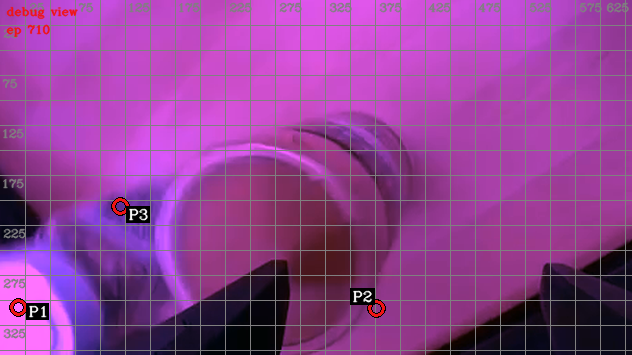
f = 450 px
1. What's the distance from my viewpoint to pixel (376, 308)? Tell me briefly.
Around 9.2 in.
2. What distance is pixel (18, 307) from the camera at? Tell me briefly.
Maybe 5.8 in.
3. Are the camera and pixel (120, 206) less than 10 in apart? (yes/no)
yes
